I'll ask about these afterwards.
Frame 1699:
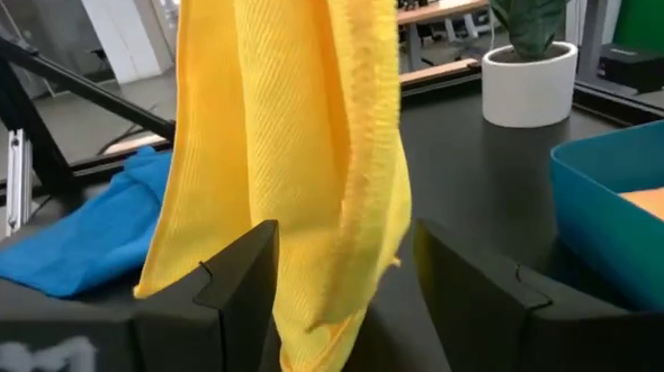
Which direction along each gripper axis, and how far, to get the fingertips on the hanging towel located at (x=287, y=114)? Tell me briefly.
Should be 0.7 inches left, 1.2 inches up and 0.9 inches forward.
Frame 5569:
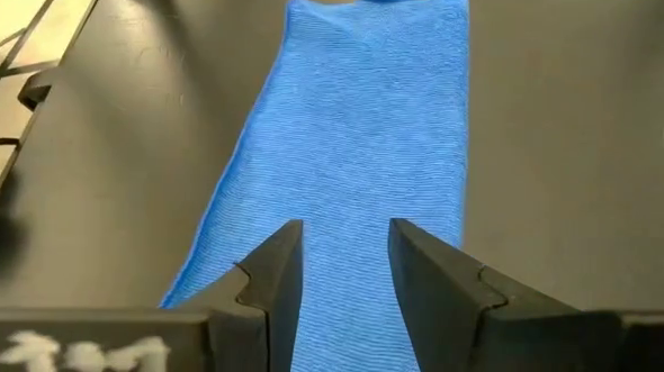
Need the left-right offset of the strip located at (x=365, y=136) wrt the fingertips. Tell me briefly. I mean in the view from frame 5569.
Best guess: 0.9 inches right.
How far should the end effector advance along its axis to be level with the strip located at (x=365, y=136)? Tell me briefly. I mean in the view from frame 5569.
Estimated 4.7 inches.
